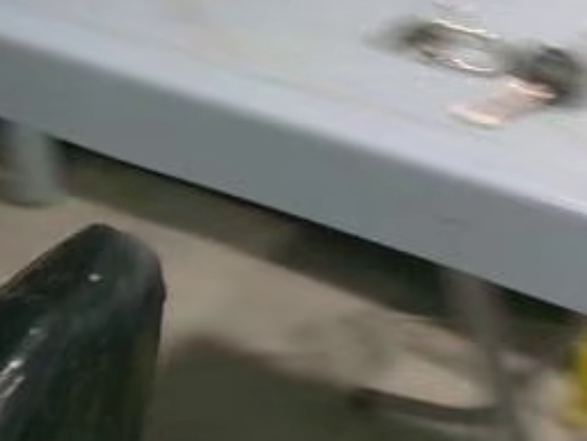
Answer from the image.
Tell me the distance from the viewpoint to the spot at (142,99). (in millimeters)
387 mm.

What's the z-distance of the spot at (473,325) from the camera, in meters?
0.611 m.

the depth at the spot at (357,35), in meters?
0.428 m.

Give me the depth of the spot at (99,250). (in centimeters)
9.3 cm.

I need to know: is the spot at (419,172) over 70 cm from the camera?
No.

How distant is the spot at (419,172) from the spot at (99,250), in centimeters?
25.4 cm.

